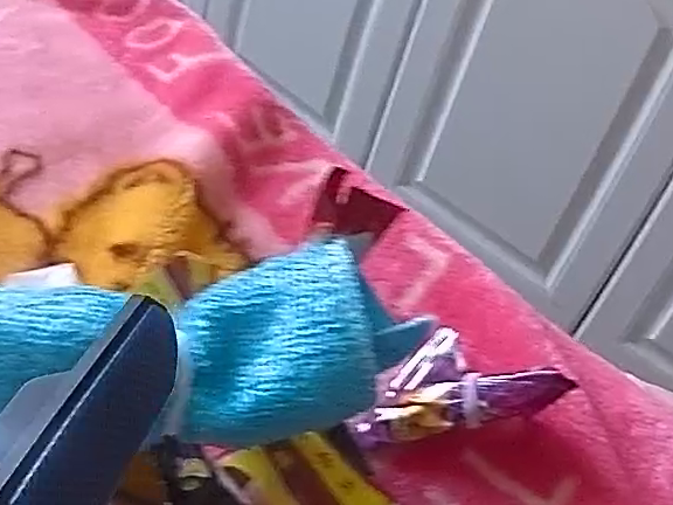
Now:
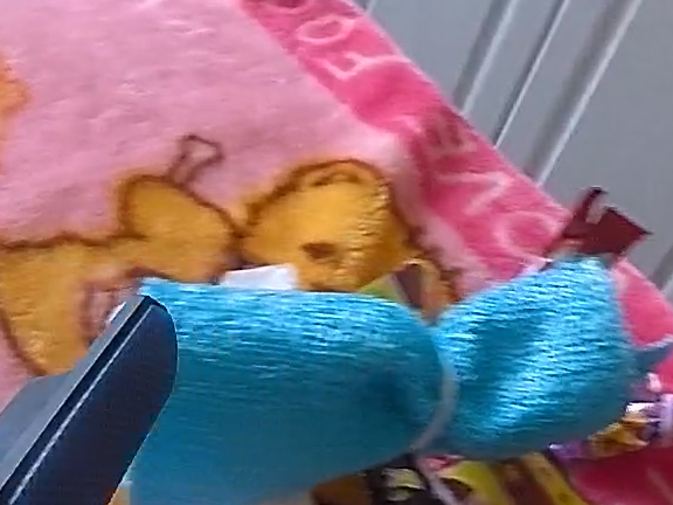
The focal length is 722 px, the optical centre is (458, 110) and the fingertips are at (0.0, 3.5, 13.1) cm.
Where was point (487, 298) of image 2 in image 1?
[227, 285]
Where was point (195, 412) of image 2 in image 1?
out of view
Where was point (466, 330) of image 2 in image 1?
[200, 317]
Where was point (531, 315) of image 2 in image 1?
[265, 299]
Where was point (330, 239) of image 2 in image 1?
[135, 238]
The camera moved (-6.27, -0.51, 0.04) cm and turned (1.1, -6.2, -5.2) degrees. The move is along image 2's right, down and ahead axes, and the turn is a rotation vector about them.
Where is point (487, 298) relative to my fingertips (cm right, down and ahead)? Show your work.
In image 1: (227, 285)
Lens distortion: too large to triangulate
Estimated depth ~ 21.5 cm
Right of the camera = (x - centre x) * depth / focal length = (487 - 458) * 21.5 / 722 = 0.9 cm
Down from the camera = (y - centre y) * depth / focal length = (298 - 110) * 21.5 / 722 = 5.6 cm
Offset = (right, down, depth) - fingertips = (0.9, 5.6, 21.5) - (0.0, 3.5, 13.1) = (0.9, 2.1, 8.4) cm
Between the fingers? no
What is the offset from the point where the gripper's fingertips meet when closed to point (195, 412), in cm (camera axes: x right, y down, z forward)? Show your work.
In image 1: out of view, so can't triangulate
Estimated depth ~ 15.6 cm
Right of the camera ~ -6.4 cm
Down from the camera ~ 7.3 cm
Offset = (right, down, depth) - fingertips = (-6.4, 7.3, 15.6) - (0.0, 3.5, 13.1) = (-6.4, 3.8, 2.5) cm
Between the fingers? no
